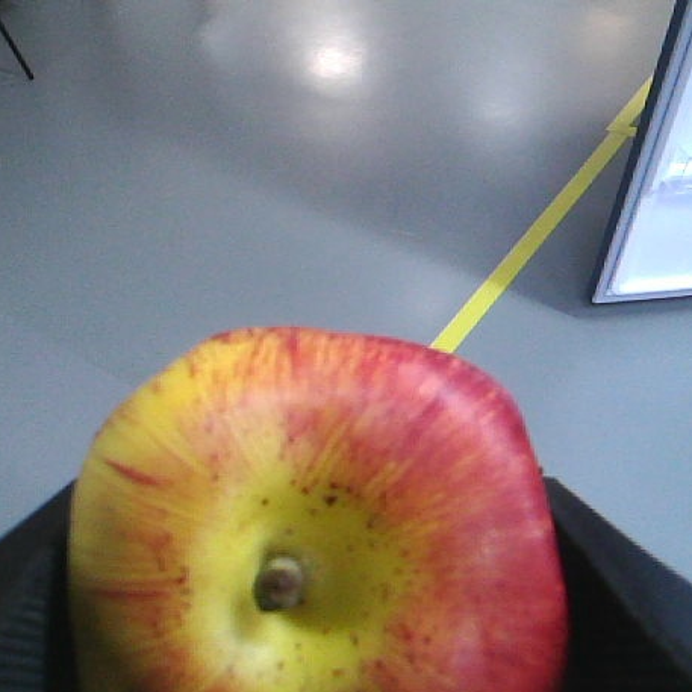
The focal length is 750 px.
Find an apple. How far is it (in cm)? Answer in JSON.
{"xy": [314, 533], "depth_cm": 9.5}
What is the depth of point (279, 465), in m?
0.095
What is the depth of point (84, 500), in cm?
9.5
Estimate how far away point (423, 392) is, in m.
0.097
